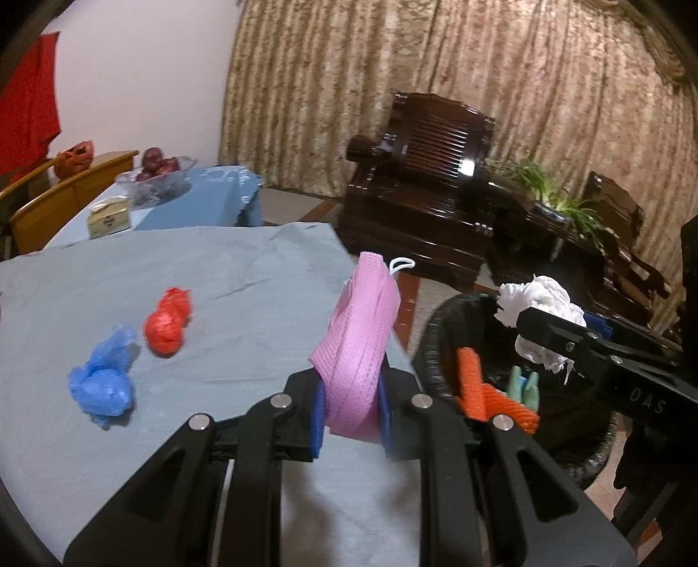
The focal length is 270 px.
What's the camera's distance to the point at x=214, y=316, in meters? From the lens, the point at x=214, y=316 is about 0.310 m away.
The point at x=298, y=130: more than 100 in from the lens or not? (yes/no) No
